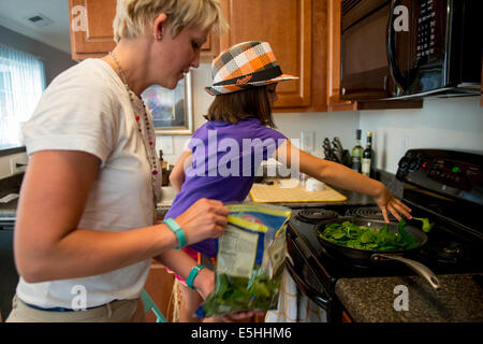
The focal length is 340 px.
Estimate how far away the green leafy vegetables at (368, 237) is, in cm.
105.5
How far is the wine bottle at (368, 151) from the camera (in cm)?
208.0
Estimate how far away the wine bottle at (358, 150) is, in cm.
219.9
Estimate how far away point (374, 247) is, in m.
0.960
